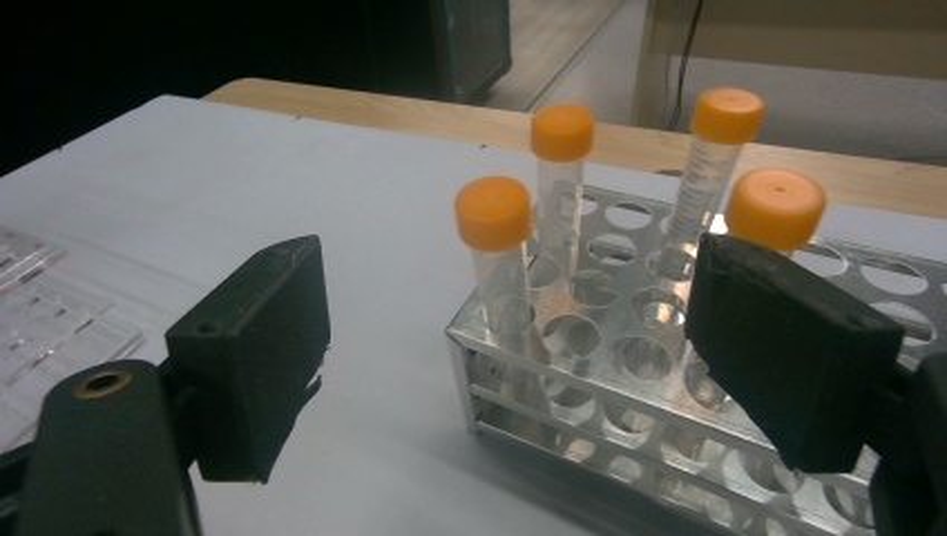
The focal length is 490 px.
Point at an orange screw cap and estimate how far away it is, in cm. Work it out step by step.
Position in the image: (563, 121)
Edge pixels: (532, 132), (592, 132)
Span in the image = 592 - 532 = 60 px
True span: about 2.0 cm
Depth = focal length * true span / span in the image = 490 * 2.0 / 60 = 16.3 cm
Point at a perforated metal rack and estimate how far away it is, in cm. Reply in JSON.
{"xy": [590, 385], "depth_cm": 15.1}
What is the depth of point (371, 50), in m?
1.39
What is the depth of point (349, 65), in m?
1.40
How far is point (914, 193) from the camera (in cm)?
34.1
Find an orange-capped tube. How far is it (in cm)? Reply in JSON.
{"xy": [492, 204], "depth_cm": 13.0}
